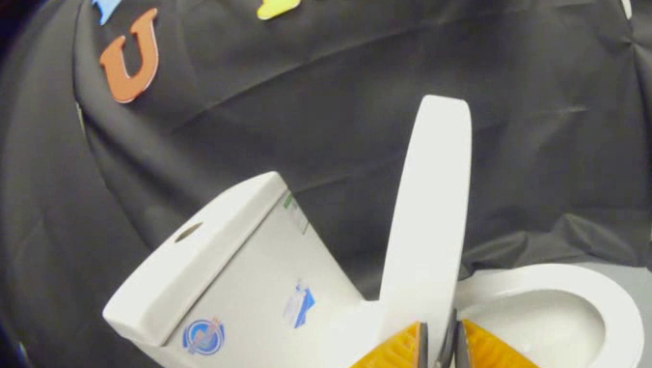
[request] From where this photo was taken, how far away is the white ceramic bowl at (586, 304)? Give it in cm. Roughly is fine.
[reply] 32 centimetres
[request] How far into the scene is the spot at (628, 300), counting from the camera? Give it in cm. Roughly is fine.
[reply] 25 centimetres
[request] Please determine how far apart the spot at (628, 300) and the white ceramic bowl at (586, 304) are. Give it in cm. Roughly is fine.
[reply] 8 centimetres
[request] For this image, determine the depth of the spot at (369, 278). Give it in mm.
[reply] 1176 millimetres
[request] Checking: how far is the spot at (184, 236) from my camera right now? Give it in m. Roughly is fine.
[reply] 0.39 metres
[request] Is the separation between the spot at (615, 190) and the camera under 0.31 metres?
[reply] No
